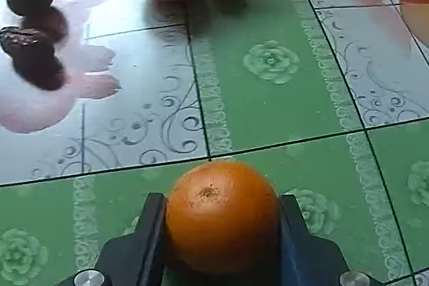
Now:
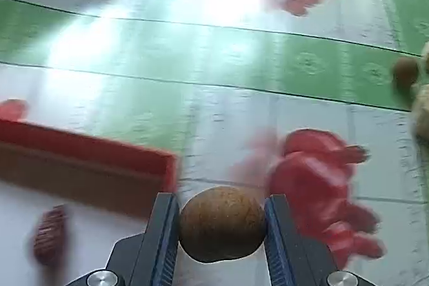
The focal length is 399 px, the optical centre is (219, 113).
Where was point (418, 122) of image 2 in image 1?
out of view
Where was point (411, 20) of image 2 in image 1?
out of view
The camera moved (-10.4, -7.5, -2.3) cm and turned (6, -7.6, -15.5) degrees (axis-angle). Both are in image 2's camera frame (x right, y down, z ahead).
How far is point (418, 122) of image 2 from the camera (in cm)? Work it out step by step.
Same point in image 1: out of view, so can't triangulate
Depth: about 23.1 cm
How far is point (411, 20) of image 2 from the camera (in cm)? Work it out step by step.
Same point in image 1: out of view, so can't triangulate
Depth: about 31.5 cm
